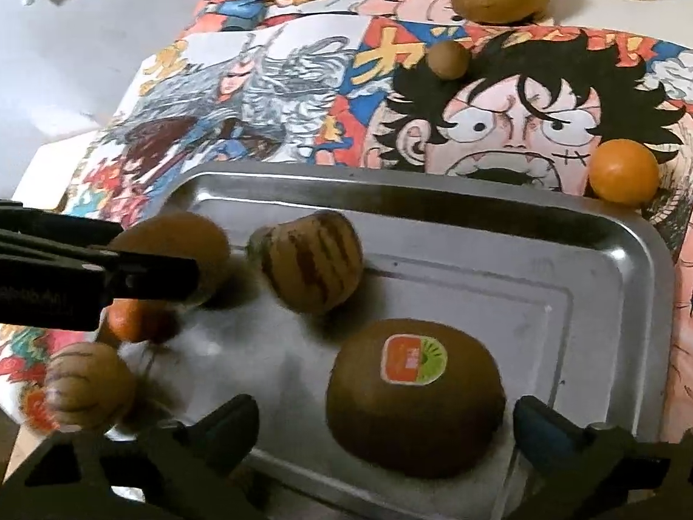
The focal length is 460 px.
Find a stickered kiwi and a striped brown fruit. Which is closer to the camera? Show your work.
Stickered kiwi: pixel (415, 404), depth ≈ 14.2 cm
Striped brown fruit: pixel (314, 264), depth ≈ 18.9 cm
Depths: 14.2 < 18.9
Closer to the camera: stickered kiwi
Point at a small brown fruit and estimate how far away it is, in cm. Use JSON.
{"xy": [448, 59], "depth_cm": 25.6}
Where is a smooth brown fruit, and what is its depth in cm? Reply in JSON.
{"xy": [181, 246], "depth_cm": 21.2}
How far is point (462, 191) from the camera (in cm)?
21.6
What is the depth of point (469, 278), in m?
0.209
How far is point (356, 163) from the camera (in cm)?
26.0
